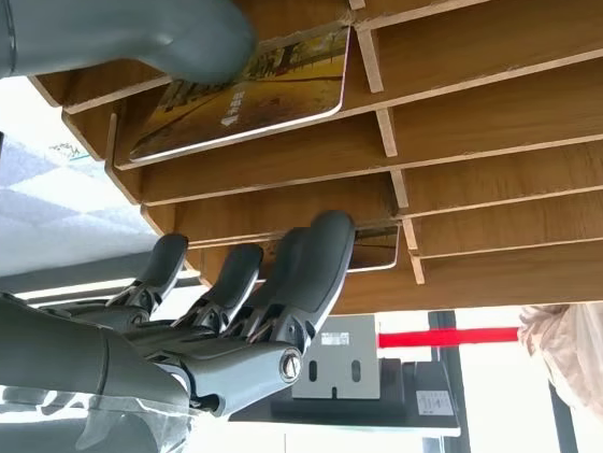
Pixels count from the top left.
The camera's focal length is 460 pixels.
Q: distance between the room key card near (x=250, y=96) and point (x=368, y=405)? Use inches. Approx. 40.7 inches.
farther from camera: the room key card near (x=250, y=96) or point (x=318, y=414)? Point (x=318, y=414).
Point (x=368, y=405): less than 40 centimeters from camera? No.
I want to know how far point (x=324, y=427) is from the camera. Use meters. Approx. 1.038 meters.
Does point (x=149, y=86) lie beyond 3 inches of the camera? Yes.
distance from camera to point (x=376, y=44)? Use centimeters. Approx. 13.3 centimeters.
